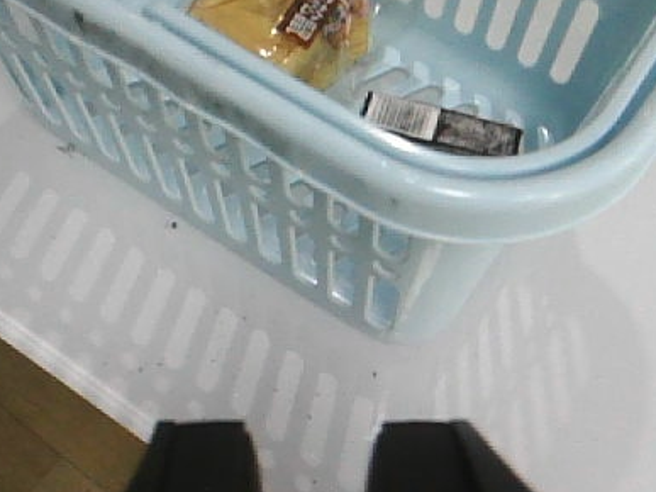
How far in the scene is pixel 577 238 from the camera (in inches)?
16.84

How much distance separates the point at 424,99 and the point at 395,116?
0.276 feet

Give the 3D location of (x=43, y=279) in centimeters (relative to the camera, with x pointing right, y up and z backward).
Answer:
(-13.9, -1.6, -40.4)

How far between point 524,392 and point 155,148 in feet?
0.658

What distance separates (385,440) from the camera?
0.370 ft

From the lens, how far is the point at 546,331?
0.402 m

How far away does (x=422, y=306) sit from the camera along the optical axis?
332 mm

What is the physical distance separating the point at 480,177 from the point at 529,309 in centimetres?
20.5

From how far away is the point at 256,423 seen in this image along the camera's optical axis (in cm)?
37.5

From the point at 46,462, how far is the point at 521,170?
43.26 inches

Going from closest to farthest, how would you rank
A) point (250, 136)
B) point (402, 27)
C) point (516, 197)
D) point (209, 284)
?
point (516, 197)
point (250, 136)
point (209, 284)
point (402, 27)

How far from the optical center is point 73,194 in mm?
428

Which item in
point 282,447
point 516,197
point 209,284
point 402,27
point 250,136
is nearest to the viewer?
point 516,197

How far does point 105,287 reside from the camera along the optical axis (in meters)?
0.403

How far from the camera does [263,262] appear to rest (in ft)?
1.292

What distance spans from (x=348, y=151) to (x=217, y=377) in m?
0.193

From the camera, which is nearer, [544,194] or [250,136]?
[544,194]

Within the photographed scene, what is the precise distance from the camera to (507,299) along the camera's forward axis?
1.343 ft

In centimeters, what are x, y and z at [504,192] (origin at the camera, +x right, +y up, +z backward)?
(4.4, 1.3, -21.4)

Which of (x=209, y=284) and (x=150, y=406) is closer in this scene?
(x=150, y=406)

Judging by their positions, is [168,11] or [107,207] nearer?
[168,11]

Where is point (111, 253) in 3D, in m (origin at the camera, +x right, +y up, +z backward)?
(-0.108, -0.004, -0.412)

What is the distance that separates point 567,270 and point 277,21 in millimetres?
190
